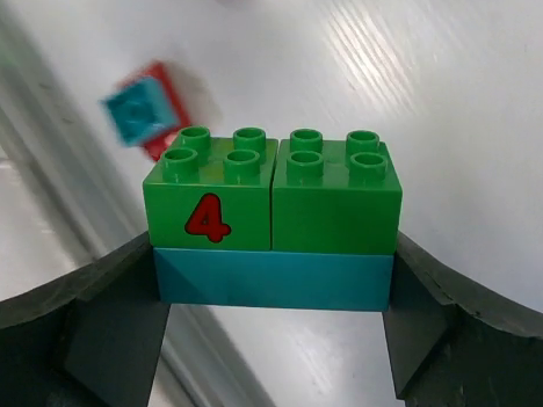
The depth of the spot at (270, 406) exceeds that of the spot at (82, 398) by 24.2cm.
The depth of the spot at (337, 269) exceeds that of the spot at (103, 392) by 2.2cm.
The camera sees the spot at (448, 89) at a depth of 26.1cm.
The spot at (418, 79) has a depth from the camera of 26.4cm.
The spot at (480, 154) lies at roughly 26.2cm from the camera.
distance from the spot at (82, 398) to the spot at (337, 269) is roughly 6.3cm
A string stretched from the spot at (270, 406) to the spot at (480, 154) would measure 22.1cm.
